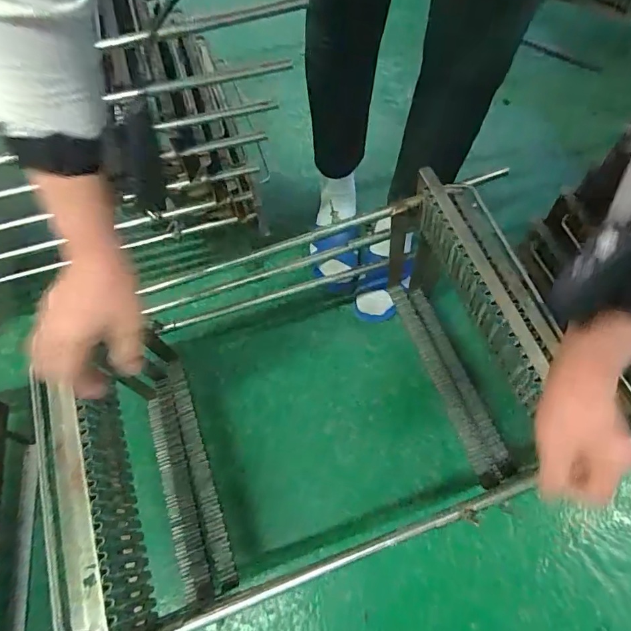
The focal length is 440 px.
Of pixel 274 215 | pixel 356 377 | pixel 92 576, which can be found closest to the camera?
pixel 92 576

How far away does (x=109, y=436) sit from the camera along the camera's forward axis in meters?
0.53

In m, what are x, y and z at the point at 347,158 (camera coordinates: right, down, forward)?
(0.059, -0.269, 0.785)

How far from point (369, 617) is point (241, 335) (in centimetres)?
54.4

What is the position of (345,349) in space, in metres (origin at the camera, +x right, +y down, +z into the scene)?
(0.063, 0.067, 0.859)

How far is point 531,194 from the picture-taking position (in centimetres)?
115.0

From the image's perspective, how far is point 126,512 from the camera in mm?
487

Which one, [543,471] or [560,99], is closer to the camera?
[543,471]

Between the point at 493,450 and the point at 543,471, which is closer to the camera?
the point at 543,471

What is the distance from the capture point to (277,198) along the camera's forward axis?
3.555 ft

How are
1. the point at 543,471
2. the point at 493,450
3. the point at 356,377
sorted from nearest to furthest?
the point at 543,471
the point at 493,450
the point at 356,377

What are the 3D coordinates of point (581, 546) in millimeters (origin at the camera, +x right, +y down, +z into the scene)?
(436, 379, 659)

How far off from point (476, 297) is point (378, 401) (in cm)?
35.3

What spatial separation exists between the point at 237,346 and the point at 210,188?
308 millimetres

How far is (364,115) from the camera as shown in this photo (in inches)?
30.79

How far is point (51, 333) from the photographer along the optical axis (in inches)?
16.43

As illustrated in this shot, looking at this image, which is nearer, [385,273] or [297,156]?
[385,273]

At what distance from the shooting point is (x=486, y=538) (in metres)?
0.68

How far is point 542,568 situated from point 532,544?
0.04 meters

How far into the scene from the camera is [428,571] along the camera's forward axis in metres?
0.66

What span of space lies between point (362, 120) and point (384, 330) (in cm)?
38.0

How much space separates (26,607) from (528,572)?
31.17 inches

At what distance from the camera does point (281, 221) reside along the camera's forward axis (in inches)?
42.68
